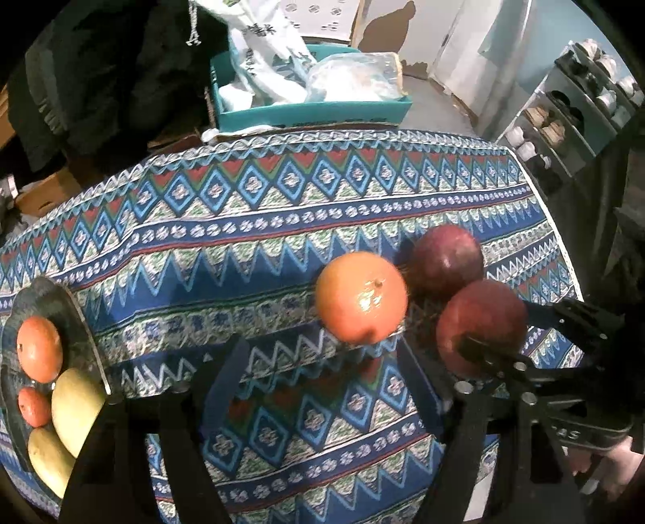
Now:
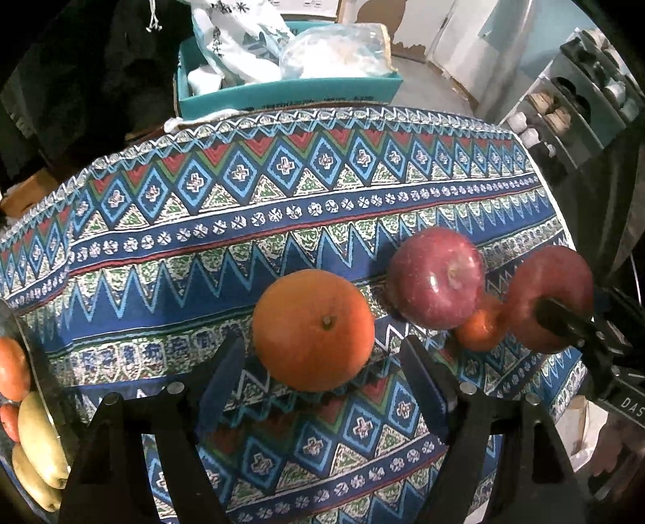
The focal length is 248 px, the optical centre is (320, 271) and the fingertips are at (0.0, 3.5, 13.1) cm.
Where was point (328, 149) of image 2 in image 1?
[359, 165]
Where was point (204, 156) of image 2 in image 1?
[260, 163]
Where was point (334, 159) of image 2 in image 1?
[364, 172]
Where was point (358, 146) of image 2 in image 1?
[382, 163]
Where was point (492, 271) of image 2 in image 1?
[490, 265]
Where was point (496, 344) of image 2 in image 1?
[497, 319]
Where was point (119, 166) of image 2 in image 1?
[180, 165]
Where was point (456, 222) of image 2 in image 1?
[459, 225]
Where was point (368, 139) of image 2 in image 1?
[389, 157]
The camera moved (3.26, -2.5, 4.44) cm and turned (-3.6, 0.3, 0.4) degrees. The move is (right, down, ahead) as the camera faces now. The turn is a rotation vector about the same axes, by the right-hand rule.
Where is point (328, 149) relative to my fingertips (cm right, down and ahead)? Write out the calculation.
Match in image 1: (359, 165)
Lens distortion: too large to triangulate
Depth: about 19.3 cm
Right of the camera: about 0.6 cm
Down from the camera: about -10.4 cm
From the fingertips = (right, down, depth) - fingertips = (0.6, -10.4, 19.3) - (0.0, 3.5, 13.1) = (0.6, -13.9, 6.2) cm
Would closing now pinch that exact spot? no
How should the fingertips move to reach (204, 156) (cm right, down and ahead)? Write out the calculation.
Match in image 1: (260, 163)
Lens distortion: too large to triangulate
Depth: about 16.8 cm
Right of the camera: about -9.3 cm
Down from the camera: about -9.3 cm
From the fingertips = (right, down, depth) - fingertips = (-9.3, -9.3, 16.8) - (0.0, 3.5, 13.1) = (-9.3, -12.8, 3.7) cm
Would closing now pinch that exact spot? no
